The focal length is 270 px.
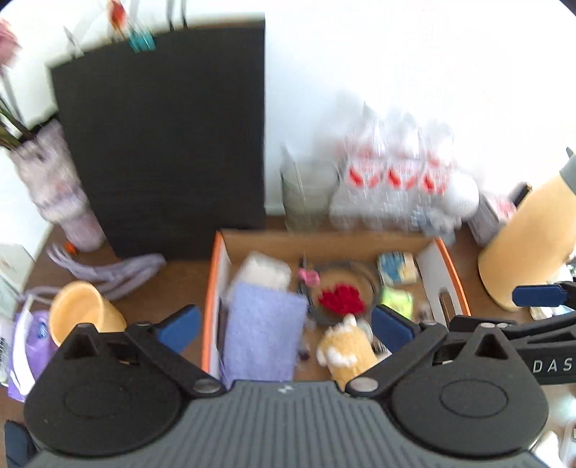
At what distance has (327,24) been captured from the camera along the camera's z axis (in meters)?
0.246

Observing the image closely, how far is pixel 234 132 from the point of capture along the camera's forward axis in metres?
0.248

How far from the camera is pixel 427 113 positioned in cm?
33.5

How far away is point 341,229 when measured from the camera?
47.0cm

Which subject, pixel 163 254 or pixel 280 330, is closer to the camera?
pixel 280 330

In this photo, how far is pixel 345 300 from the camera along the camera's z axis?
0.335m

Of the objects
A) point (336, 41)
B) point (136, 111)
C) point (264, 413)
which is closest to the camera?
point (264, 413)

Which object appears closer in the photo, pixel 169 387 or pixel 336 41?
pixel 169 387

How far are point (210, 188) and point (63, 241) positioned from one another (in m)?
0.374

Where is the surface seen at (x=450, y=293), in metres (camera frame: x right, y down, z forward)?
(0.236, 0.075, 0.332)

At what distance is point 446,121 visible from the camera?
34.2 cm

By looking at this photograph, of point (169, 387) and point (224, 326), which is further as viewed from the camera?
point (224, 326)

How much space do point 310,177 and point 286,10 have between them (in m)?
0.246

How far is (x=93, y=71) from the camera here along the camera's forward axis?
18.0 cm

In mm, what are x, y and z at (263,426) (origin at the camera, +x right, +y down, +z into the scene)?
(-5, 38, 46)

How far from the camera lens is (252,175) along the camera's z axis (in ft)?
0.950

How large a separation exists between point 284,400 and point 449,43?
0.429 m

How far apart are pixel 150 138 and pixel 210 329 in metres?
0.216

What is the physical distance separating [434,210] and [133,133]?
1.610 ft

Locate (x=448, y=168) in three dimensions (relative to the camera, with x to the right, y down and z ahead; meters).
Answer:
(0.258, -0.117, 0.363)

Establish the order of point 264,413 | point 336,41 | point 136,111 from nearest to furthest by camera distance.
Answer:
point 264,413
point 136,111
point 336,41

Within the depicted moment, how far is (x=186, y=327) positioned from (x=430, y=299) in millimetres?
377

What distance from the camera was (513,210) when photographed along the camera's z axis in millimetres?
432
